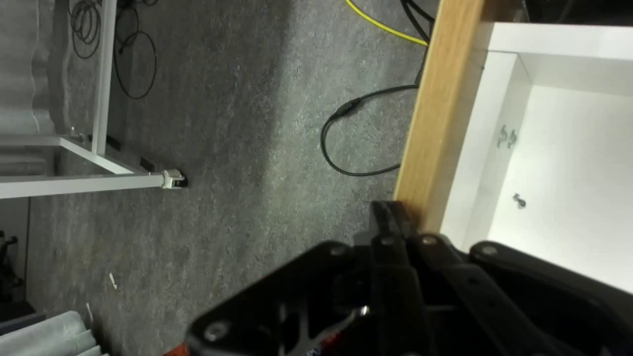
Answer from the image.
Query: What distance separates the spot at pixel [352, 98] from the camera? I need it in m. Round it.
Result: 1.2m.
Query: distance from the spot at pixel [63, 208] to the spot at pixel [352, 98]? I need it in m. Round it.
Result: 2.6m.
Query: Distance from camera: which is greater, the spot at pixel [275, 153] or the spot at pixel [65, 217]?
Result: The spot at pixel [65, 217].
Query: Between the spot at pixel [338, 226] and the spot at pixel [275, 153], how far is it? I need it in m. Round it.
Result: 0.4m.
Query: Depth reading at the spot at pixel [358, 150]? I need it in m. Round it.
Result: 1.2m.
